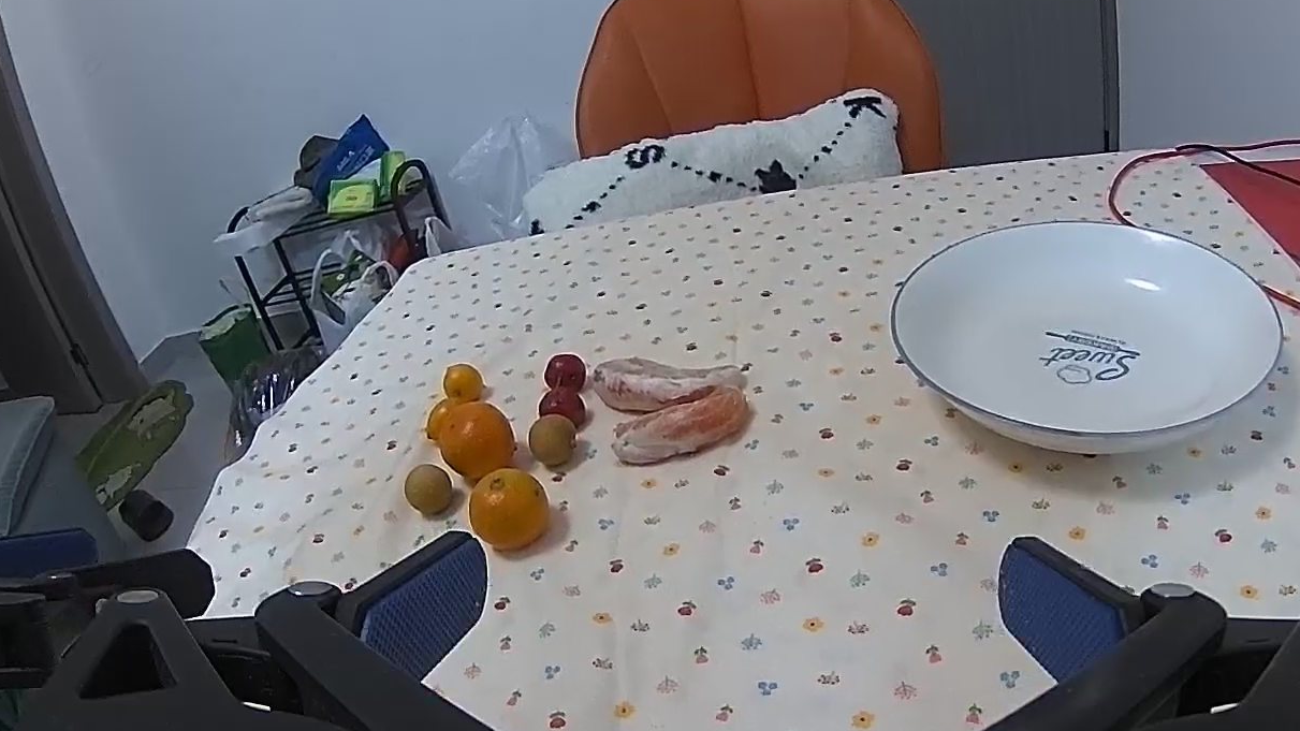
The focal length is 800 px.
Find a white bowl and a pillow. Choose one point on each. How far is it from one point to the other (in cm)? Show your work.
White bowl: pixel (1070, 335), depth ≈ 42.0 cm
Pillow: pixel (837, 142), depth ≈ 96.9 cm
Offset across the image ≈ 25.7 cm
Depth offset = 96.9 - 42.0 = 54.9 cm
Straight-line distance = sqrt(offset across the image^2 + depth offset^2) = sqrt(25.7^2 + 54.9^2) = 60.6 cm
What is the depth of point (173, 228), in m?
2.220
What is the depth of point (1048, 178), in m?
0.619
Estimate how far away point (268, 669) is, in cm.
7.4
